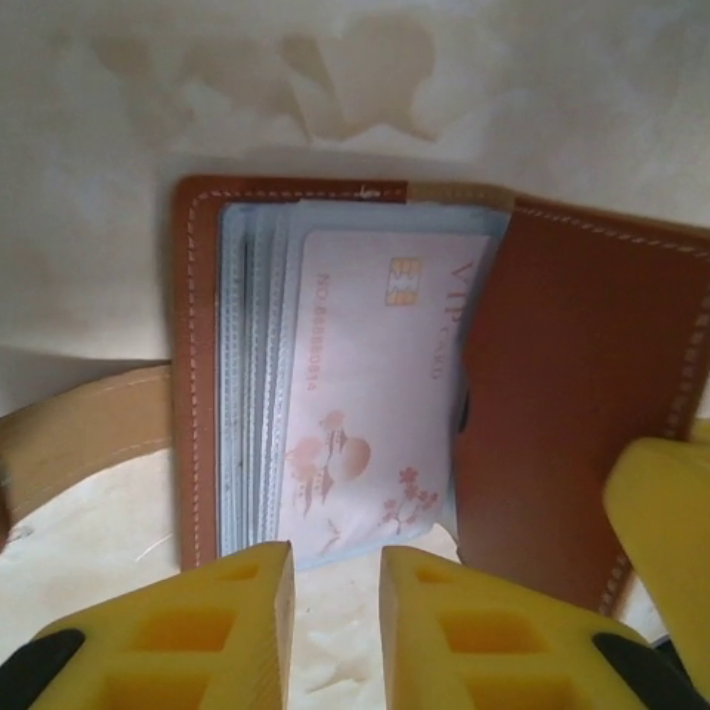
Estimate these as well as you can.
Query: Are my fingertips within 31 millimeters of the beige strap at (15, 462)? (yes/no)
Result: No
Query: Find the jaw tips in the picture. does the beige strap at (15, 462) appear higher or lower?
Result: Higher
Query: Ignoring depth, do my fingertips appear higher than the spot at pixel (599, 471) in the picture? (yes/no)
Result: No
